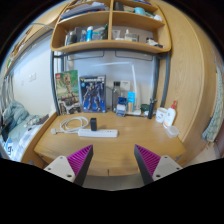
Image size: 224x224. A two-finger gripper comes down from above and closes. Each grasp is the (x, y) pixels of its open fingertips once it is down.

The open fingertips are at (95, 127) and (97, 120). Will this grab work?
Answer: Yes

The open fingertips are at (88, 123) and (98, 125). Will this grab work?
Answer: Yes

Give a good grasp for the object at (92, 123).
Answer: [[89, 125], [97, 125]]

